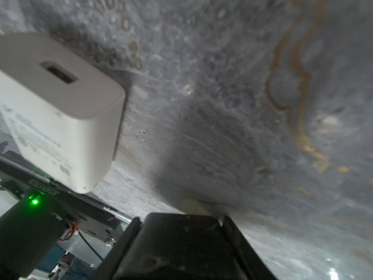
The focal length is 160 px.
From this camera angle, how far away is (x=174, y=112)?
6.5 cm

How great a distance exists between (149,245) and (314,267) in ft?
0.32

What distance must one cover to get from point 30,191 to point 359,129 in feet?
0.90

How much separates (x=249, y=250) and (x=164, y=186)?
5.3 cm

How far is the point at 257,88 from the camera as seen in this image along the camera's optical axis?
0.05 m

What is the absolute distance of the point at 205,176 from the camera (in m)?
0.08

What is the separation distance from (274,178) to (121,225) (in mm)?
162

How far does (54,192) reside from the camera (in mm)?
175

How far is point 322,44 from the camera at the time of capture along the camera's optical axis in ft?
0.13

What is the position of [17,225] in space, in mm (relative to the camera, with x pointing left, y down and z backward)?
(177, 83, -161)

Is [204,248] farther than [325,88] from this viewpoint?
Yes

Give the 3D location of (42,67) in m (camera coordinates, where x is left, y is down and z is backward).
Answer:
(0.049, -0.023, -0.052)

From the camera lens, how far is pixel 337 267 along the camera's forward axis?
0.09 meters

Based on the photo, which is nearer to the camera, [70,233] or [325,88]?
[325,88]

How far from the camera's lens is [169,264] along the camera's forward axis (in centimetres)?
5.6

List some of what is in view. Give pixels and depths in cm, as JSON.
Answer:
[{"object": "plug", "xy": [45, 103], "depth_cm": 4.8}]

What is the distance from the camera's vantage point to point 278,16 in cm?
3.9
